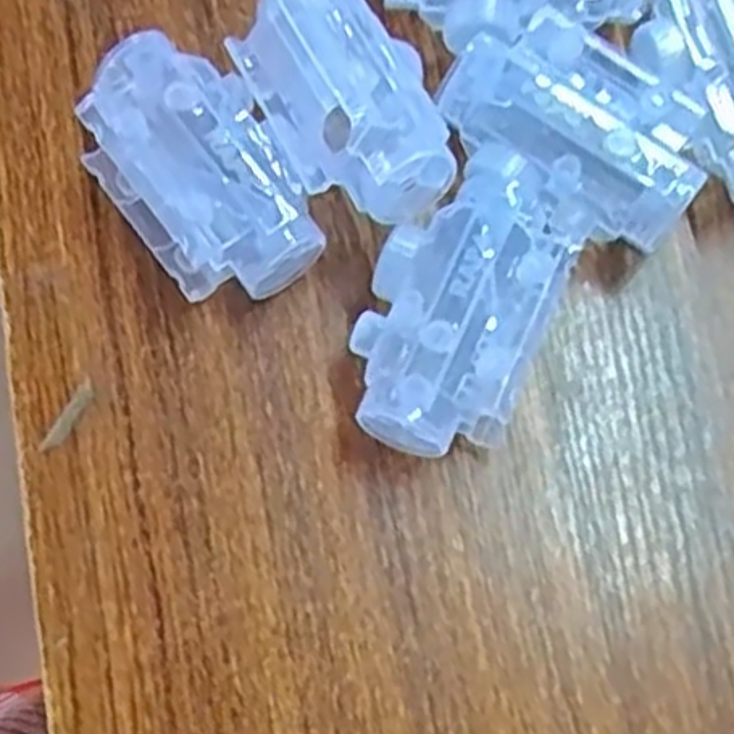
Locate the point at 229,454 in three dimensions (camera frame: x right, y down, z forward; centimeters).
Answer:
(-3.6, 2.3, 26.1)

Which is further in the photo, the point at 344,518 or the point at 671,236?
the point at 671,236

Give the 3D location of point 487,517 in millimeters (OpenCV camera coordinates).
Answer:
(31, 39, 262)

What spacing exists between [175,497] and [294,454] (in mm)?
33

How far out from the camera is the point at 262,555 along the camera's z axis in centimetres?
25.4

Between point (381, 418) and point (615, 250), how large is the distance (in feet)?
0.291

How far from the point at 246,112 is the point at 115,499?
10.6 centimetres

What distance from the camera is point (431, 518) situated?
10.27 inches

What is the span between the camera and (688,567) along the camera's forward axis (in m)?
0.261

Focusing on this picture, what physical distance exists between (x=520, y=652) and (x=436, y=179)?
121 millimetres

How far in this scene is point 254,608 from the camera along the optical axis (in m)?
0.250

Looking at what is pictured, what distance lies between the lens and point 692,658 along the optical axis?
254 mm

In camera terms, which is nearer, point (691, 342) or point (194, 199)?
point (194, 199)

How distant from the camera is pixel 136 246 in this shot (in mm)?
275

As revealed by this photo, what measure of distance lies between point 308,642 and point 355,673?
14 mm

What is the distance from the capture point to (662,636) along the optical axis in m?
0.256

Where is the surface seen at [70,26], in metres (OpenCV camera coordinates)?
(-0.083, -0.094, 0.292)

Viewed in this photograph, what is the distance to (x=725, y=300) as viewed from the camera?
28.5 cm

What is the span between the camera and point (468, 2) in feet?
0.931

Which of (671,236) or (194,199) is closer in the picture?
(194,199)
